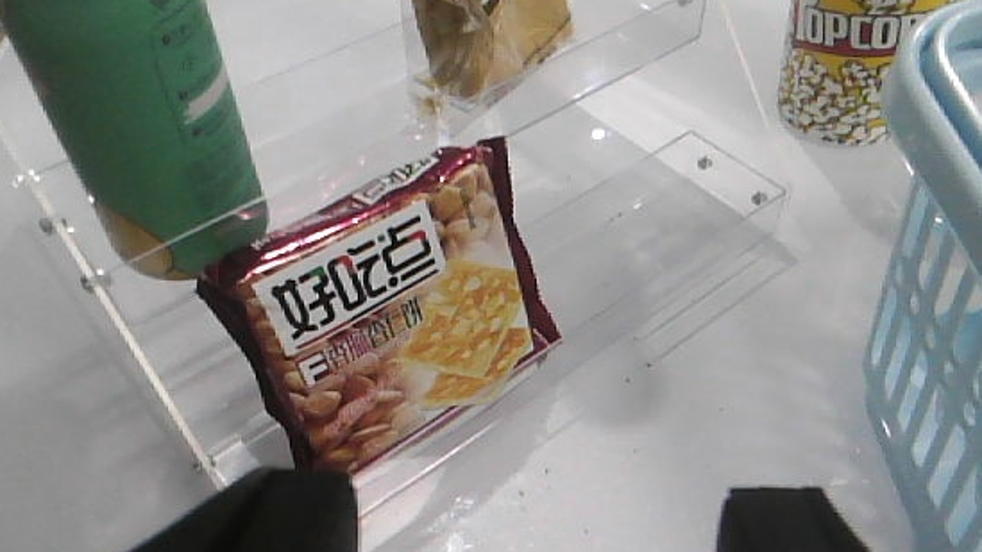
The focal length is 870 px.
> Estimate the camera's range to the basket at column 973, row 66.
Around 35.3 centimeters.
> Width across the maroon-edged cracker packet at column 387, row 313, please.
Close to 13.6 centimeters.
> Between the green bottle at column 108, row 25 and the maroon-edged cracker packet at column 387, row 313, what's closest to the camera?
The green bottle is closer.
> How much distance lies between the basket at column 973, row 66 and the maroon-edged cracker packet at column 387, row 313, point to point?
Around 25.8 centimeters, point to point.
